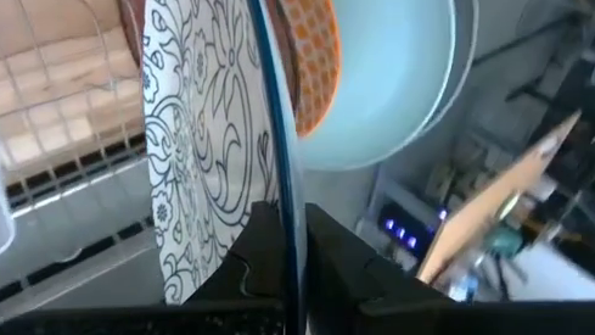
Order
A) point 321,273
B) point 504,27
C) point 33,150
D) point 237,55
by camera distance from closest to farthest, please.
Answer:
point 321,273, point 237,55, point 33,150, point 504,27

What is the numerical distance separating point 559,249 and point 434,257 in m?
1.53

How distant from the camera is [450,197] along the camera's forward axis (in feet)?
12.69

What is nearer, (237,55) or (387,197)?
(237,55)

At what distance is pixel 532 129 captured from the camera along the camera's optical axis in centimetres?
400.8

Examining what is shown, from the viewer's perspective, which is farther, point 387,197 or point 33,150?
point 387,197

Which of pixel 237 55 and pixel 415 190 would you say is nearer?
pixel 237 55

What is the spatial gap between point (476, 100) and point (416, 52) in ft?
10.89

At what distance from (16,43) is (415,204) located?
8.909 ft

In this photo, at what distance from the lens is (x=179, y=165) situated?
0.15 metres

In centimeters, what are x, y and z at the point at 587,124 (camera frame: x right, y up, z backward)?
(246.5, 36.8, -357.6)

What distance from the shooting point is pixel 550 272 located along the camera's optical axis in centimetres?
347.7

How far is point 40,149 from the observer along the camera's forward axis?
372 millimetres

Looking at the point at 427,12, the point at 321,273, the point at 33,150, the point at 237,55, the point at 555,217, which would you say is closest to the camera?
the point at 321,273

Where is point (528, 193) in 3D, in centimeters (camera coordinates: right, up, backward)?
(187.2, -20.5, -339.1)

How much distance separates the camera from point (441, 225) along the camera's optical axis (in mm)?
2452

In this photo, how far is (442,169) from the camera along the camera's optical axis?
12.039 ft

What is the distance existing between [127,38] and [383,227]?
3.14 m

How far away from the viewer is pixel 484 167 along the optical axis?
380.0 cm

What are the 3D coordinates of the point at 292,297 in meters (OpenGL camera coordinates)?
(-0.001, -0.025, -0.079)

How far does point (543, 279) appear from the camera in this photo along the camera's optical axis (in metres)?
3.51

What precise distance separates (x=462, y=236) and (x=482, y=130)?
1.28 metres

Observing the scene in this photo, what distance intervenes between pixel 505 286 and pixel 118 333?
163.75 inches
